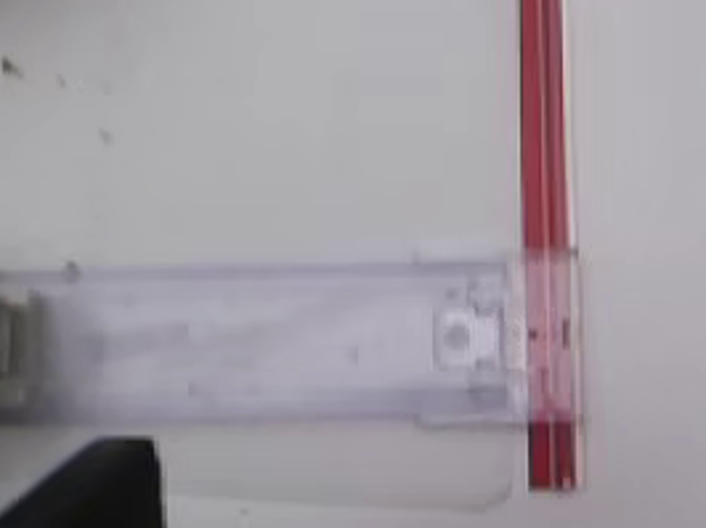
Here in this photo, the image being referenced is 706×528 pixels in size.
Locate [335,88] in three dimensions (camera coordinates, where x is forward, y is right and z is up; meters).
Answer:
(0.299, -0.004, 0.040)

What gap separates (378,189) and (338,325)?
0.032 meters

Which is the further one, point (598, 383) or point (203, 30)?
point (203, 30)

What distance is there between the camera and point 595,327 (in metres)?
0.284

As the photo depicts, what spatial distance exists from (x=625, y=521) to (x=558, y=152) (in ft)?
0.271

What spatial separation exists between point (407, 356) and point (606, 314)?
0.045 metres

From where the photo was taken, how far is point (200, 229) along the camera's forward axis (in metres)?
0.298

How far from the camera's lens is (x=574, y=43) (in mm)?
294

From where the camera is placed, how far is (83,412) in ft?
0.967

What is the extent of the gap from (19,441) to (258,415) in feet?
0.168

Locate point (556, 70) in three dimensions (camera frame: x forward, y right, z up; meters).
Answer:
(0.294, 0.046, 0.045)

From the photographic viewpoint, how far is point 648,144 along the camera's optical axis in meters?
0.288

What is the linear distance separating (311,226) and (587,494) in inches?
3.34

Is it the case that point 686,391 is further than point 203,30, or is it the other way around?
point 203,30

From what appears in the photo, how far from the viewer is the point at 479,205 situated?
11.44 inches

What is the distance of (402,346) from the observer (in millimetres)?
288

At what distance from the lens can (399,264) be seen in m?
0.291

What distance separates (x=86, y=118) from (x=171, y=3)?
0.033m

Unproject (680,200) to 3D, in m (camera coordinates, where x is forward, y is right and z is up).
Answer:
(0.285, 0.074, 0.014)

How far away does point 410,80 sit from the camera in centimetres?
29.7
